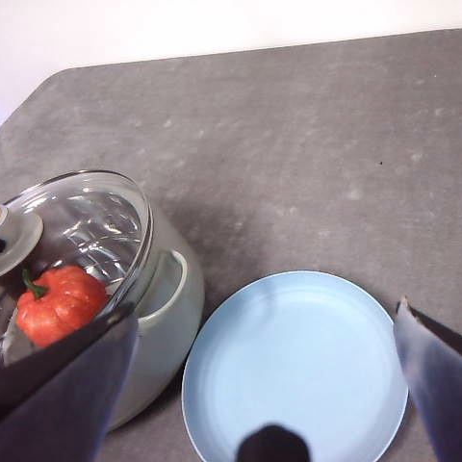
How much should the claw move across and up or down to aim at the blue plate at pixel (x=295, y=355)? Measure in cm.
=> right by 2.8 centimeters and down by 18.4 centimeters
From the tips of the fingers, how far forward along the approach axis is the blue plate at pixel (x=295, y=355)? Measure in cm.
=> 22.0 centimeters
